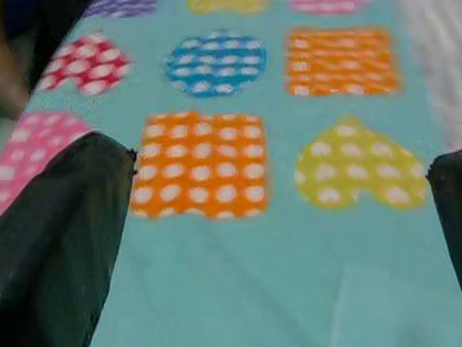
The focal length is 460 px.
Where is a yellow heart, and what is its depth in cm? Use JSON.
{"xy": [352, 160], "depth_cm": 46.1}
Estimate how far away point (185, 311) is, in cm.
35.8
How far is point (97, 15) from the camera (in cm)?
68.7
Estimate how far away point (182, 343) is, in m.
0.341
